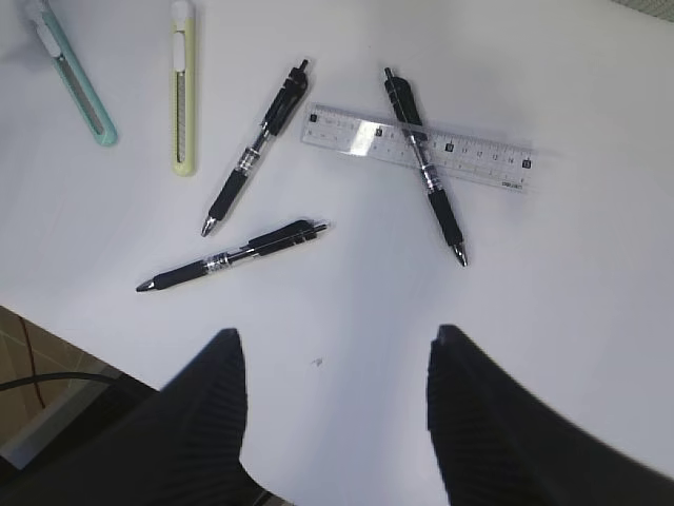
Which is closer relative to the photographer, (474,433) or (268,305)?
(474,433)

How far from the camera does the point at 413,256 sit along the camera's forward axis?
0.361 meters

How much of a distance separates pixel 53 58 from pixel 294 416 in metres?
0.326

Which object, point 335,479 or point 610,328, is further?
point 335,479

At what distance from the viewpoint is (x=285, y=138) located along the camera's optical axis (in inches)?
14.92

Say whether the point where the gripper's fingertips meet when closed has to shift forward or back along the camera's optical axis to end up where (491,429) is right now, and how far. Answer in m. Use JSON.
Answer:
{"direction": "back", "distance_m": 0.040}

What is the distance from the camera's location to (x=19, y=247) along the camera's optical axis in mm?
409

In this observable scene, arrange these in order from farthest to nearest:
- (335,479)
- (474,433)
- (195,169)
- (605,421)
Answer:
1. (195,169)
2. (335,479)
3. (605,421)
4. (474,433)

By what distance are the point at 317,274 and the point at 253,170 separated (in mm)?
91

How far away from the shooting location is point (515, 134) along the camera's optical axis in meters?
0.353

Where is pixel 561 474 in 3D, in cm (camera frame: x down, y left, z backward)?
(3.0, -2.8, -6.6)

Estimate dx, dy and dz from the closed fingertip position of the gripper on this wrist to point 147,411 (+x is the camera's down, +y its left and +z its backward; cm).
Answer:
(0.3, 2.9, 4.0)

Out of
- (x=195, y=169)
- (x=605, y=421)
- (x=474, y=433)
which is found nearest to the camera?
(x=474, y=433)

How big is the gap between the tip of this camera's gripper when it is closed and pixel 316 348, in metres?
0.255

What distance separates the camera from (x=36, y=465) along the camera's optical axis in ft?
2.103

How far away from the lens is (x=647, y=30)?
343 millimetres

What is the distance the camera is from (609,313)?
0.340 meters

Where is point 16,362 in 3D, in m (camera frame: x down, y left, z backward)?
(0.321, 0.800, -1.294)

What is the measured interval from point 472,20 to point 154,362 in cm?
33.6

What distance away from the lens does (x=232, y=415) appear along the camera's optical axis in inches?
4.11

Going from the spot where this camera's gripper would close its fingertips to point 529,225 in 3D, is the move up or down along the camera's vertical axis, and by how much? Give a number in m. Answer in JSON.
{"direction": "up", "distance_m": 0.031}

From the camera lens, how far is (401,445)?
357 mm

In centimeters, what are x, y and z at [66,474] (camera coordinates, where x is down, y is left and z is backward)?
(3.0, 3.4, -6.4)

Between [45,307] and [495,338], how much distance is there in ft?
1.104

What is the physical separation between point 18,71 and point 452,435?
1.477 ft

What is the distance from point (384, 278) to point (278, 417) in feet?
0.413
